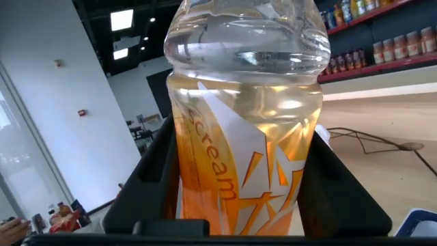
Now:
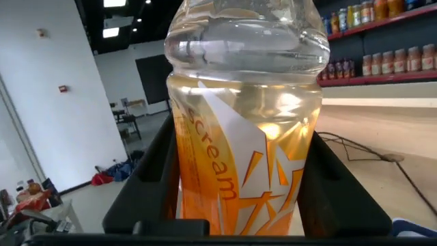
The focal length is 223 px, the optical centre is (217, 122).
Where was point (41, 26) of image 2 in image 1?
[57, 57]
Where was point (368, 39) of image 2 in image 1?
[376, 26]
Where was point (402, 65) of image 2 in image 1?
[416, 48]
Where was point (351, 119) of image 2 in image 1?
[363, 112]
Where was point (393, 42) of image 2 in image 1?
[403, 26]
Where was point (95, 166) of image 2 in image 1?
[119, 184]
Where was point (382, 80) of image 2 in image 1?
[396, 65]
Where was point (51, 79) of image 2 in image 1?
[70, 104]
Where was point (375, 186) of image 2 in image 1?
[395, 177]
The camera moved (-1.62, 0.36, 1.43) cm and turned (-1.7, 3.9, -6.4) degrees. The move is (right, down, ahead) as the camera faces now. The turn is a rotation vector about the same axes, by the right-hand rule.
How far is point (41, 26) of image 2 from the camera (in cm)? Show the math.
In image 1: (57, 57)
Lens distortion: small
Without the rotation = (57, 57) rotated by (1.7, -3.9, 6.4) degrees = (40, 27)
Parallax in x = 40 - 41 = -1 px, too small to triangulate
Depth ≈ 269.0 cm
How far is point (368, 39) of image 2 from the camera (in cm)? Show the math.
In image 1: (376, 26)
Lens distortion: small
Without the rotation = (376, 26) rotated by (1.7, -3.9, 6.4) degrees = (365, 40)
Parallax in x = 365 - 368 = -3 px, too small to triangulate
Depth ≈ 184.2 cm
